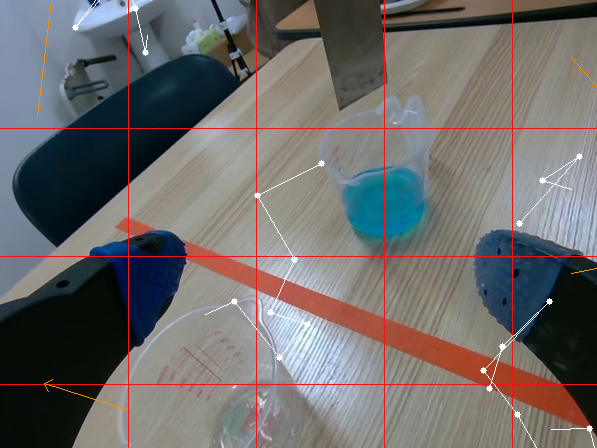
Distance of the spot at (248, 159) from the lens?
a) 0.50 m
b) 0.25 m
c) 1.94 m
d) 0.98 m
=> a
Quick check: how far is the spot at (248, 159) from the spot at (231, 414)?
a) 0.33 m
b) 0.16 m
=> a
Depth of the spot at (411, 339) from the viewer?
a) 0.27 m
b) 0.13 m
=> a
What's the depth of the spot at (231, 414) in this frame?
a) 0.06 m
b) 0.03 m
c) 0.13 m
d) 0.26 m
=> d
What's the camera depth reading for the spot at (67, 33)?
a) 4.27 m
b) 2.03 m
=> b
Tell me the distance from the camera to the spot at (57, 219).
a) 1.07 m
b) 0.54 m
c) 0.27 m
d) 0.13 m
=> b
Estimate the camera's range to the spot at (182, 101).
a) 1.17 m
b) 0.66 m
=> b
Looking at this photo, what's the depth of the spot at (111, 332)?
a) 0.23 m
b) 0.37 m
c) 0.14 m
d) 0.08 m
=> d
